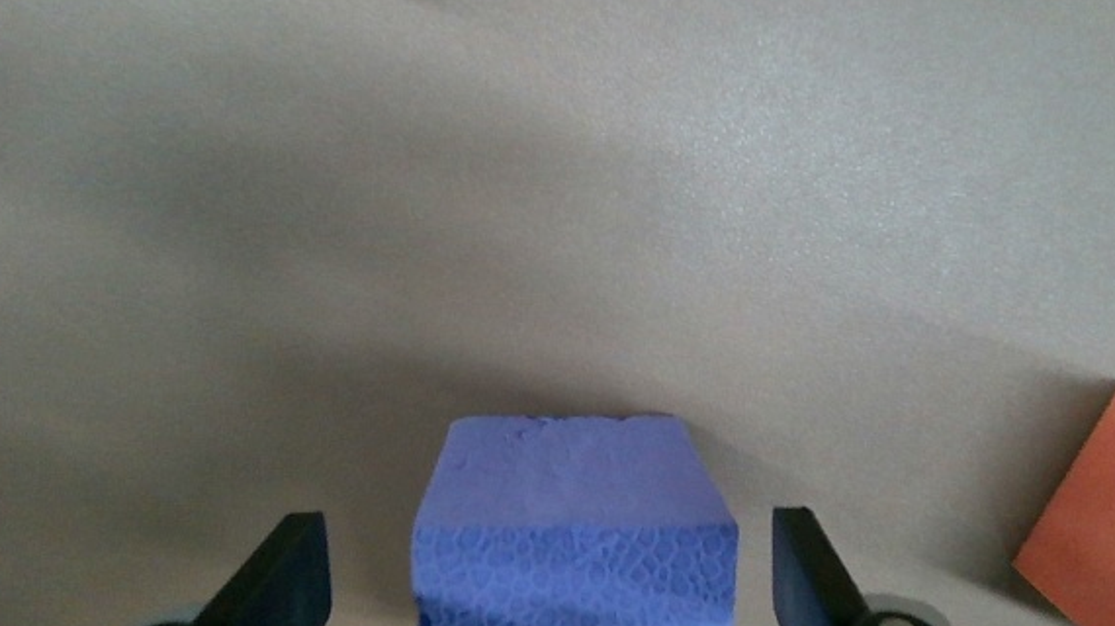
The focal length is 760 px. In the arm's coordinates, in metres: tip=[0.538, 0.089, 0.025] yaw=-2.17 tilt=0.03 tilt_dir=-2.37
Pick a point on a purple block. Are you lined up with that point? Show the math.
Purple block: at (572, 552)
Where the gripper would land: (551, 523)
Error right in the image ≈ 0.005 m
Error up in the image ≈ 0.008 m, ignoring height (the point only appears below the landing spot because of the viewpoint)
Image right, in the arm's axes = (cos(yaw), sin(yaw)) = (cos(-2.17), sin(-2.17)) = (-0.564, -0.826)
Image up, in the arm's axes = (-sin(yaw), cos(yaw)) = (0.826, -0.564)
Move = error right · image right + error up · image up = 0.005 · (-0.564, -0.826) + 0.008 · (0.826, -0.564) = (0.004, -0.009) m
New position = tip + move = (0.538, 0.089) + (0.004, -0.009) = (0.542, 0.080) m
Distance to move = √(0.004² + (-0.009)²) = 0.010 m
Lined up (within 0.02 m)? 0.010 < 0.02, so yes
